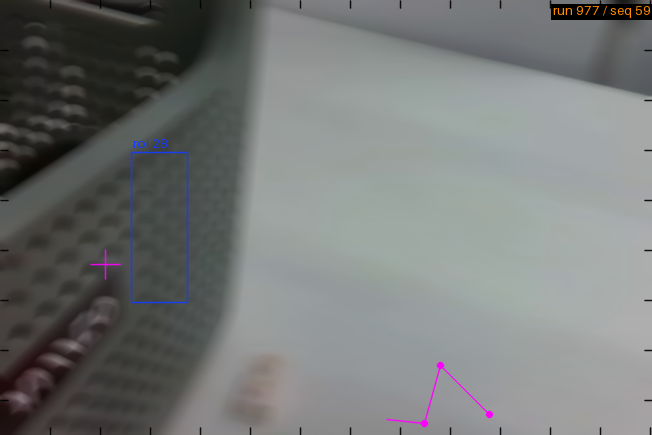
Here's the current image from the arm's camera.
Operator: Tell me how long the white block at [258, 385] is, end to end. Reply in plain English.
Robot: Roughly 3.2 cm at its longest.
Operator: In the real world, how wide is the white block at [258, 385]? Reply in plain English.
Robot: Best guess: 1.7 cm.
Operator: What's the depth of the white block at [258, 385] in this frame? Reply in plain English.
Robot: Close to 35.0 cm.
